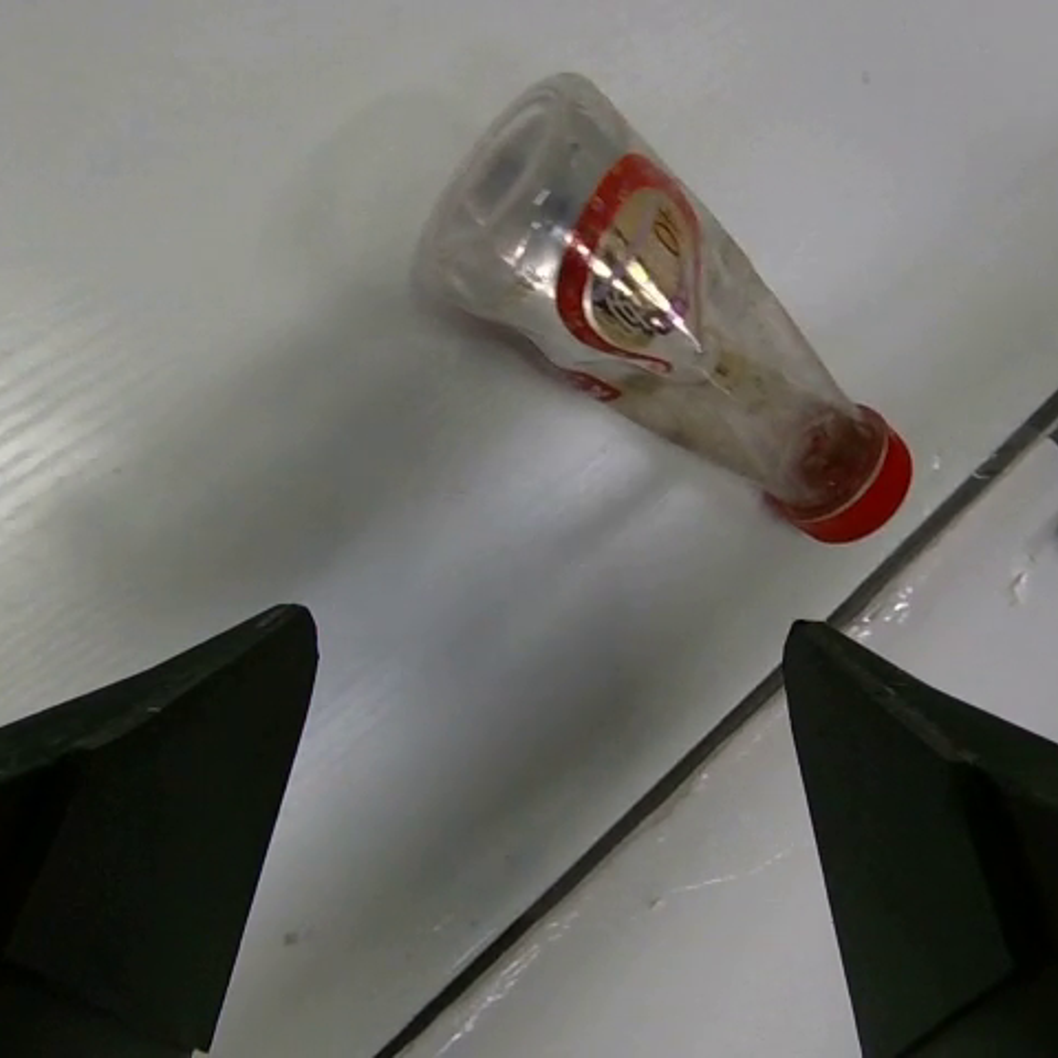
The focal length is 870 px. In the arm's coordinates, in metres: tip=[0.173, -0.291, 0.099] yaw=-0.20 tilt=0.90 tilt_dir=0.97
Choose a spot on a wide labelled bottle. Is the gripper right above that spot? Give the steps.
Wide labelled bottle: pixel (563, 236)
Spot straight below the gripper: (407, 576)
Error right in the image ≈ 0.015 m
Error up in the image ≈ 0.076 m
Image right, in the arm's axes = (cos(yaw), sin(yaw)) = (cos(-0.20), sin(-0.20)) = (0.980, -0.199)
Image up, in the arm's axes = (-sin(yaw), cos(yaw)) = (0.199, 0.980)
Move = error right * image right + error up * image up = 0.015 * (0.980, -0.199) + 0.076 * (0.199, 0.980) = (0.030, 0.071) m
Goal = tip + move = (0.173, -0.291) + (0.030, 0.071) = (0.203, -0.220) m
Length of the move = sqrt(0.030^2 + 0.071^2) = 0.077 m
Lined up (within 0.02 m)? 0.077 >= 0.02, so no
